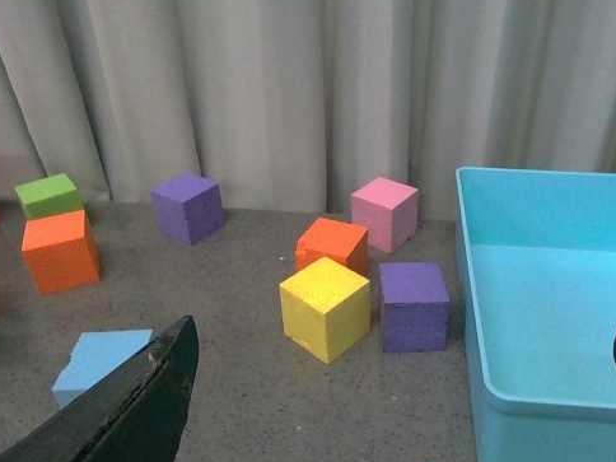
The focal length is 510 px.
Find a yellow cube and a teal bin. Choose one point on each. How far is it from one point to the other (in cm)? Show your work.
Yellow cube: pixel (326, 298), depth ≈ 44.0 cm
Teal bin: pixel (564, 253), depth ≈ 60.6 cm
Offset across the image ≈ 27.7 cm
Depth offset = 60.6 - 44.0 = 16.6 cm
Total distance = sqrt(offset across the image^2 + depth offset^2) = sqrt(27.7^2 + 16.6^2) = 32.3 cm
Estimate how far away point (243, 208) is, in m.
0.704
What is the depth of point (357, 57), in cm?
60.0
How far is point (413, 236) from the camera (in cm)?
64.3
